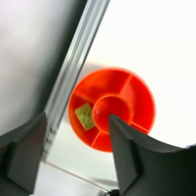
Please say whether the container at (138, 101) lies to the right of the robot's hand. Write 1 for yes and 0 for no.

1

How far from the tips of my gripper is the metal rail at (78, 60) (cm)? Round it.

27 centimeters, roughly.

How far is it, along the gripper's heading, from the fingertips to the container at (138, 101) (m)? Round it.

About 0.11 meters, forward only.

